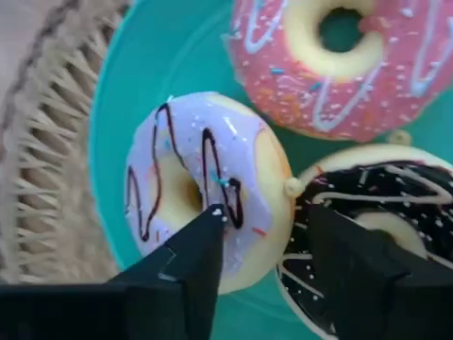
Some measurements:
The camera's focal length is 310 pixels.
how to center the jaws on the green plate seen at column 122, row 123? left or right, up or down, how much
0.065 m left / 0.027 m up.
Tell me the along-axis distance from the gripper's tips to the green plate seen at column 122, row 123.
About 0.039 m.
